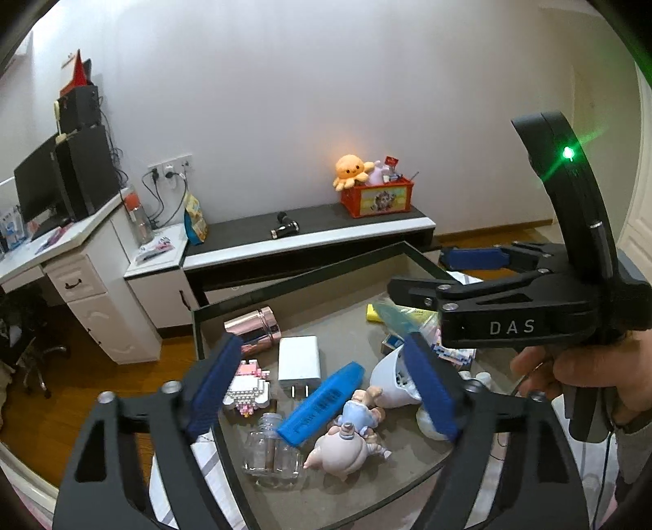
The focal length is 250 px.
farther target (the spot at 246,448, the spot at 205,264) = spot at 205,264
the spot at 272,65 compared to the spot at 339,478, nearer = spot at 339,478
the spot at 182,222 range from camera (centimetres) = 114.6
